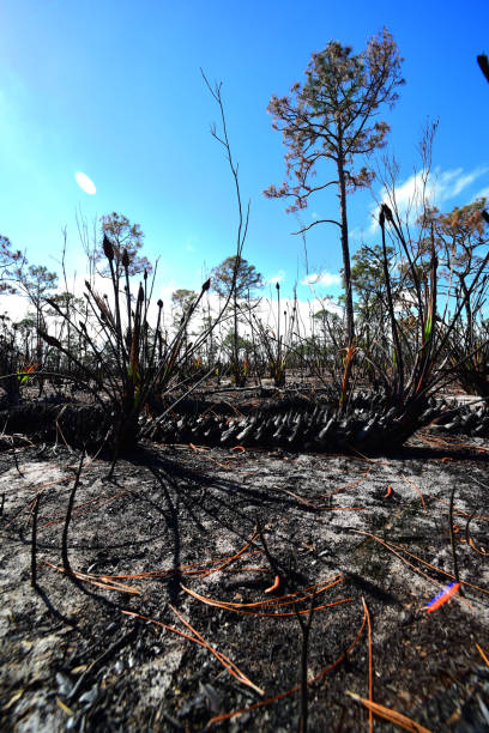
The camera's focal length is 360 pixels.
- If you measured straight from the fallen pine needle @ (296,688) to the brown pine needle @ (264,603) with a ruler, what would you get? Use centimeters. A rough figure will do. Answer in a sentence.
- A straight line from the fallen pine needle @ (296,688) to the brown pine needle @ (264,603) would be 9 centimeters long.
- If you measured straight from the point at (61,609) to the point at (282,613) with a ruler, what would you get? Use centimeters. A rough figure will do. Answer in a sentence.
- A straight line from the point at (61,609) to the point at (282,613) would be 24 centimeters long.
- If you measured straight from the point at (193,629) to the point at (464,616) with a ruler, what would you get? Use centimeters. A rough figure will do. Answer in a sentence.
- A straight line from the point at (193,629) to the point at (464,616) would be 28 centimeters long.
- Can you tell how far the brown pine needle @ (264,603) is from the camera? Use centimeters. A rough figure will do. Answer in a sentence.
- The brown pine needle @ (264,603) sits 41 centimeters from the camera.
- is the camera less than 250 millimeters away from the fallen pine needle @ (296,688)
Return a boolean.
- False
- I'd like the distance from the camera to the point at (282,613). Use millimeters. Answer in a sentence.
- The distance from the camera to the point at (282,613) is 393 millimeters.
